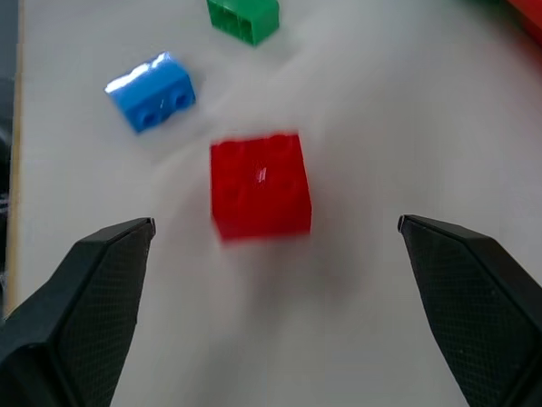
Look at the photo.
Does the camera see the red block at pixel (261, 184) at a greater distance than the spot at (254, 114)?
No.
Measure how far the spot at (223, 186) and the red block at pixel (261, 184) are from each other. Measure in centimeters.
Approximately 1.3 cm.
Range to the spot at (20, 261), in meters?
Approximately 0.134 m.
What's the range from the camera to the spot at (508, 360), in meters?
Approximately 0.063 m.
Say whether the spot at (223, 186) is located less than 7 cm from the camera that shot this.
No.
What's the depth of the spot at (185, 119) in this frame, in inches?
Approximately 6.8 in.
